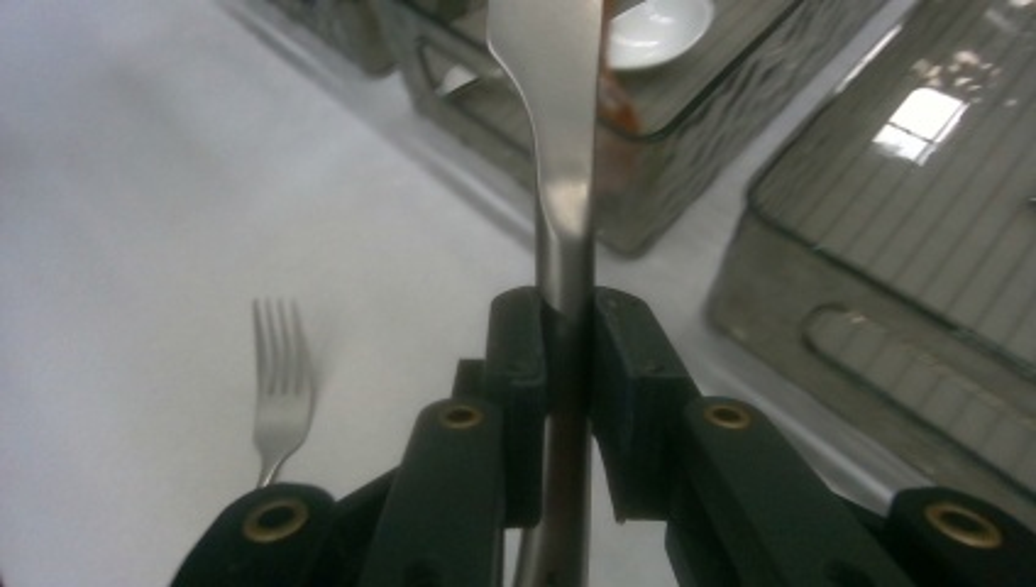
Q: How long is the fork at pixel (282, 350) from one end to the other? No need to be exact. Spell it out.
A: Seven centimetres
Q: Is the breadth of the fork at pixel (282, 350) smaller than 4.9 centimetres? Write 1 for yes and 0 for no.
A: 1
